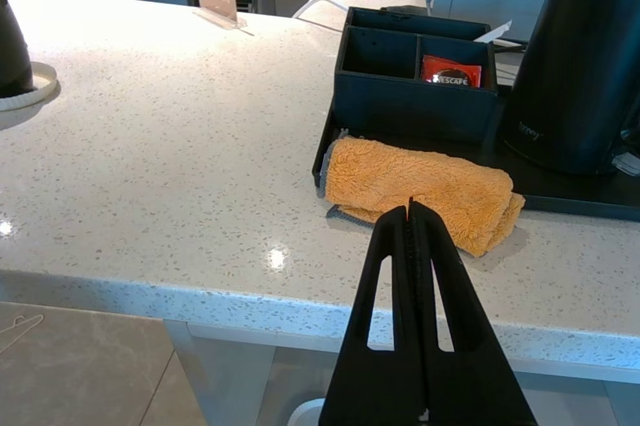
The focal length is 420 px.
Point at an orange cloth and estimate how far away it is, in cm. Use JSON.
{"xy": [421, 188], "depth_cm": 32.0}
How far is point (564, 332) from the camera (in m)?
0.288
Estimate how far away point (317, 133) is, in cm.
43.1
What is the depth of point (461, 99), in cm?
41.1
